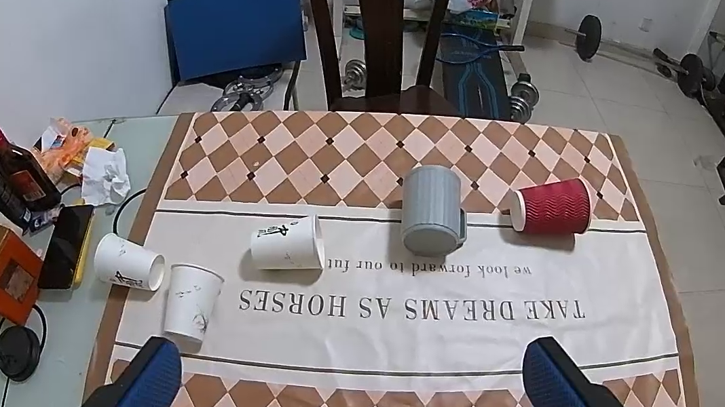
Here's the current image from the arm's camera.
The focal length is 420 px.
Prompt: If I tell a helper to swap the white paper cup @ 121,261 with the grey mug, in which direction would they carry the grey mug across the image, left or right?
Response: Left

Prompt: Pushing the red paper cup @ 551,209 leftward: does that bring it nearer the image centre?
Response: Yes

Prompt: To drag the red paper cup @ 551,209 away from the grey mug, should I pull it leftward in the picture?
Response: No

